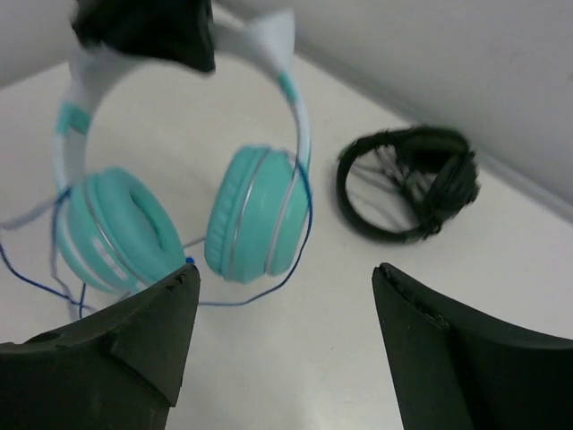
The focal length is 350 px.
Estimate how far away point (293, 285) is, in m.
0.417
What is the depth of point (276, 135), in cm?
54.2
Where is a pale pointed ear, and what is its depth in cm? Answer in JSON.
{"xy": [273, 29], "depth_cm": 23.7}
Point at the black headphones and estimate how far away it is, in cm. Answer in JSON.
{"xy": [424, 150], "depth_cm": 45.3}
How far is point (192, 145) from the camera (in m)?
0.520
